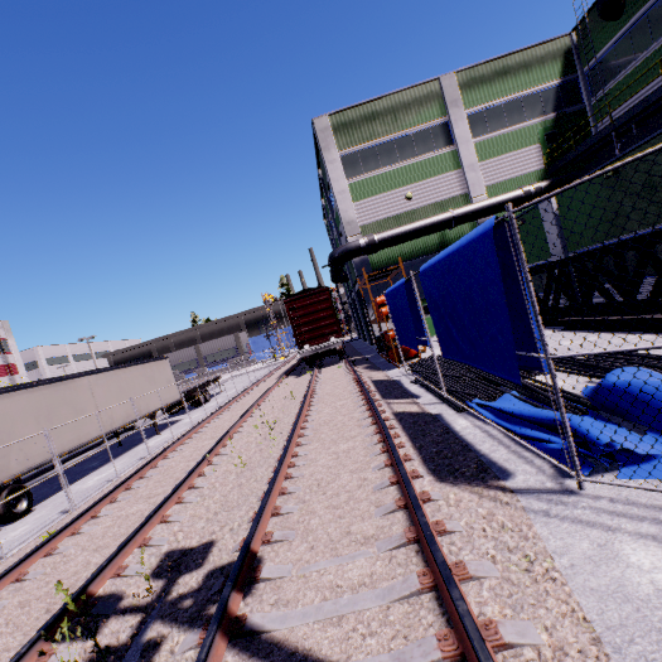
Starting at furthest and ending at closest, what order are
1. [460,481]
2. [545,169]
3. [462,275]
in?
[545,169]
[462,275]
[460,481]

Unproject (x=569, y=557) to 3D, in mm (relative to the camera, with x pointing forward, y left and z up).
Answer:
(3495, -2102, -2015)

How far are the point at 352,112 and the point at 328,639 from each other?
91.5ft

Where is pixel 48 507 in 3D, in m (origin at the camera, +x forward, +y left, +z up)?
(11.99, 8.83, -5.55)

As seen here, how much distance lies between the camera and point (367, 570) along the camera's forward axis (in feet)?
12.9

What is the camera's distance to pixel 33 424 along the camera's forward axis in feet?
42.9

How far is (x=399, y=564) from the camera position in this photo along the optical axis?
12.8 feet

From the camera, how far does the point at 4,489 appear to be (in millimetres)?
11400

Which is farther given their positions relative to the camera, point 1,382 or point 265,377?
point 1,382

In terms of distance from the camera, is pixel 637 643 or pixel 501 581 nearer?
pixel 637 643

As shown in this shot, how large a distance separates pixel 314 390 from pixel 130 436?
543 inches

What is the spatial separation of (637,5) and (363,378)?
2289 cm

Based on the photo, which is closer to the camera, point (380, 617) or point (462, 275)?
point (380, 617)

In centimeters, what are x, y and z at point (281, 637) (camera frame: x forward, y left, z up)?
(334, 43, -269)

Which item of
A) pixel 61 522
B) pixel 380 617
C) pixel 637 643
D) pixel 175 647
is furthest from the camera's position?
pixel 61 522

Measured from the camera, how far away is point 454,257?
609 cm

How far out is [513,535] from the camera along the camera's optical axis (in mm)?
3953

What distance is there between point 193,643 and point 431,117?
93.5 ft

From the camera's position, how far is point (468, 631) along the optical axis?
2.62 meters

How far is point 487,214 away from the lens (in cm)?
2484

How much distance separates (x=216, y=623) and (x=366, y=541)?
5.86ft

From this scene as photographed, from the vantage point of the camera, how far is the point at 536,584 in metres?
3.24

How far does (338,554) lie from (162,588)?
7.69ft
